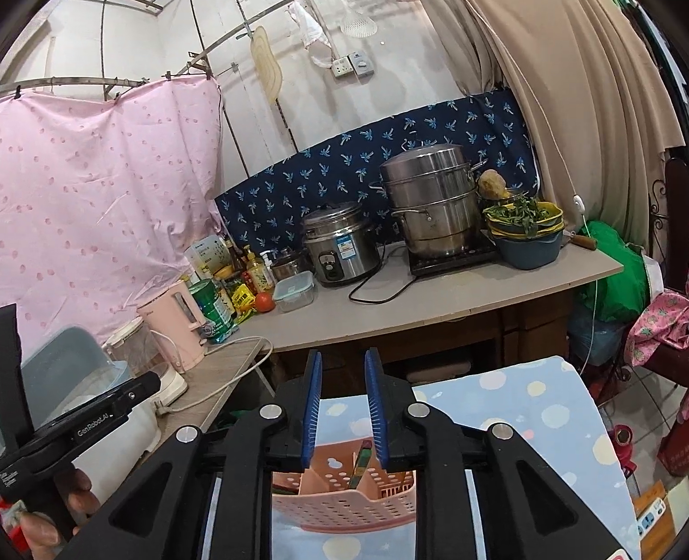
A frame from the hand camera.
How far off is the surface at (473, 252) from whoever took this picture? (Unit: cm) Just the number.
76.1
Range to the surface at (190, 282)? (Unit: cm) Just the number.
100.6
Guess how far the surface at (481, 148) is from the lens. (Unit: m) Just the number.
0.914
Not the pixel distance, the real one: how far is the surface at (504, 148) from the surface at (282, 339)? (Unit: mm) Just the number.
1046
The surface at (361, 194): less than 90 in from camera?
yes
